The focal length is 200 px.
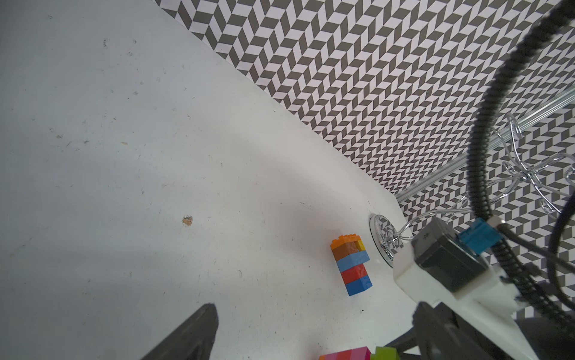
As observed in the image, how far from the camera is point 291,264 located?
11.22 inches

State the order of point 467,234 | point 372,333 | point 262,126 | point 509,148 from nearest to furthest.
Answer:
1. point 467,234
2. point 372,333
3. point 262,126
4. point 509,148

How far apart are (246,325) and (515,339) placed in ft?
0.698

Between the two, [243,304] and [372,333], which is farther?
[372,333]

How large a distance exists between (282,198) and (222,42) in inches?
13.45

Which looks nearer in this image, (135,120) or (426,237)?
(426,237)

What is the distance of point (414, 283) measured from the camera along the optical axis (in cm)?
13.3

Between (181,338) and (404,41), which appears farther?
(404,41)

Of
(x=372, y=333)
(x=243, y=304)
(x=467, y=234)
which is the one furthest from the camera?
(x=372, y=333)

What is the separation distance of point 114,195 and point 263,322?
7.20 inches

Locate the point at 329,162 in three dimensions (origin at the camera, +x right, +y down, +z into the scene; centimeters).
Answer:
(7.0, -8.1, 56.3)

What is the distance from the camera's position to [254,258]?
24.8cm

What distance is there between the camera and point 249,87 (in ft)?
1.482

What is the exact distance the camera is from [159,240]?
7.31 inches

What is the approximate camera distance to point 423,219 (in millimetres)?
860

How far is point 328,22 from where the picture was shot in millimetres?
429

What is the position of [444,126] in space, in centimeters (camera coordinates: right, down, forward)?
(48.1, -21.8, 69.4)

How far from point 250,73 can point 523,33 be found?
27.20 inches

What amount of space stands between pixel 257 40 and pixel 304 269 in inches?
17.46

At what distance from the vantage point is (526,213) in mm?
668

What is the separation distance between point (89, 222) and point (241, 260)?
0.133 metres

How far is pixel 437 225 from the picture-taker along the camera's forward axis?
134mm

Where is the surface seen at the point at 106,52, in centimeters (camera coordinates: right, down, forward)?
(-24.2, -16.0, 24.4)
